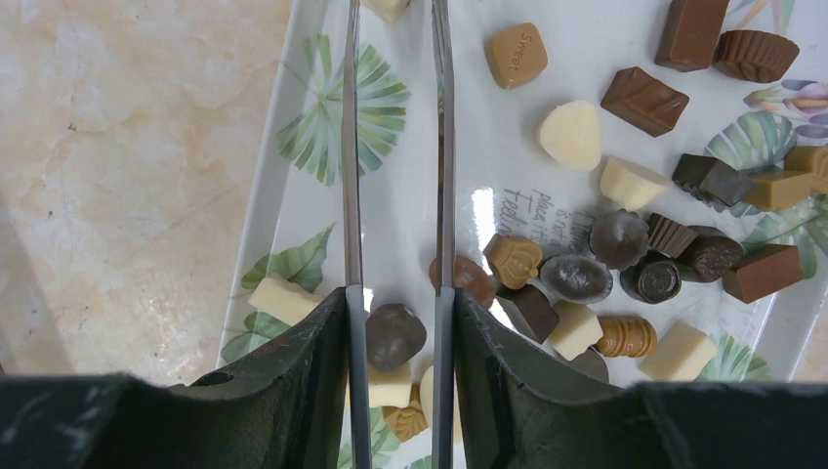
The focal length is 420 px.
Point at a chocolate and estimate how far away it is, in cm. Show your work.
Position in the image: (640, 98)
Edges: (612, 82), (676, 119)
Apparent span = sqrt((676 - 612)**2 + (119 - 82)**2) = 74 px
True span ~ 3.6 cm
Depth = focal length * true span / apparent span = 420 * 3.6 / 74 = 20.4 cm
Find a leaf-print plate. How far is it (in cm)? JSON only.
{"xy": [536, 200], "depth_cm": 22.3}
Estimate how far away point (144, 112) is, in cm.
21.3
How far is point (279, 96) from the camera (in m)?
0.200
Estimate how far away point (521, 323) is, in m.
0.215
